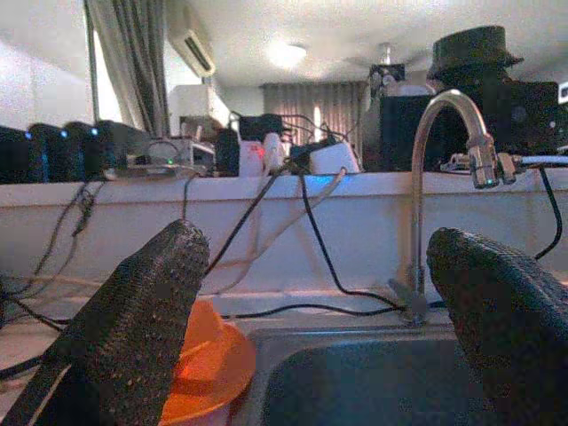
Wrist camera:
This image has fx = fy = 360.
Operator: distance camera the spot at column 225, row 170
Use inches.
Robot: The depth is 24.8 inches.
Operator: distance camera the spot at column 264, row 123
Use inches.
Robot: The depth is 24.1 inches.
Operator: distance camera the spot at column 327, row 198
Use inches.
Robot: The depth is 22.7 inches.
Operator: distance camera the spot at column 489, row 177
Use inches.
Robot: The depth is 13.2 inches.
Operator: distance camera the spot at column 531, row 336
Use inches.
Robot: The depth is 2.4 inches.
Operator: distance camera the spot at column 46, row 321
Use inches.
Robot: The depth is 22.1 inches.
